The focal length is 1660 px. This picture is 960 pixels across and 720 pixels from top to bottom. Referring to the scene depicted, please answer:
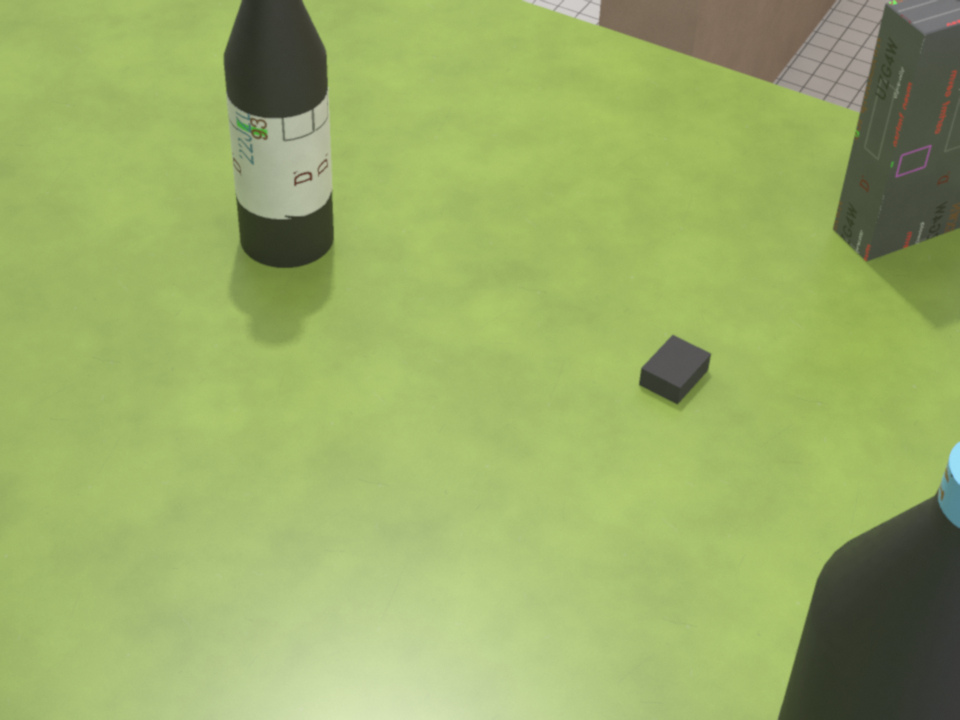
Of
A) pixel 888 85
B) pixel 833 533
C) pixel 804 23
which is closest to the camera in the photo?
pixel 833 533

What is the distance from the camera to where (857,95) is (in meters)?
2.253

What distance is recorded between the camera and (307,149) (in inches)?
38.68

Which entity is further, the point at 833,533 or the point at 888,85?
the point at 888,85

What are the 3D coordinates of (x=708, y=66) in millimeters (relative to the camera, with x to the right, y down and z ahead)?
(167, -214, 1212)

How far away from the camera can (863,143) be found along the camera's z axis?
40.30 inches

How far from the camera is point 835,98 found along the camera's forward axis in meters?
2.246

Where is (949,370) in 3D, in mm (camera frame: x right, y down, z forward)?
(281, 6, 992)

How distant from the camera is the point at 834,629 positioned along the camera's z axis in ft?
1.831

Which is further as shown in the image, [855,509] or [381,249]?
[381,249]

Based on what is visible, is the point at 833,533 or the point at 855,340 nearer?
the point at 833,533

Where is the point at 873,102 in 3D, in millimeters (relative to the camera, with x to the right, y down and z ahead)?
(238, -155, 1002)

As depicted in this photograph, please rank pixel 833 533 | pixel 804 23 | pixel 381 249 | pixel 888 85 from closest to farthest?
pixel 833 533
pixel 888 85
pixel 381 249
pixel 804 23

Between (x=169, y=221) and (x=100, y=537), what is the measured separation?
10.31 inches

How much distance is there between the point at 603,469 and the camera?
92.7 centimetres

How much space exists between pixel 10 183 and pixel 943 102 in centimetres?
59.5

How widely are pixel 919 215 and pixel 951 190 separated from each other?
0.026 metres

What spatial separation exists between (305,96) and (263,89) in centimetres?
2.5

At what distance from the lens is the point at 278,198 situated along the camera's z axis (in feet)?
3.282

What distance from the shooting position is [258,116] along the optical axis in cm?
96.0

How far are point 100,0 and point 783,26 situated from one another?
118.3cm

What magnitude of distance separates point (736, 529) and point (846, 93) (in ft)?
4.838

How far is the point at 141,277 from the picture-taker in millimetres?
1029
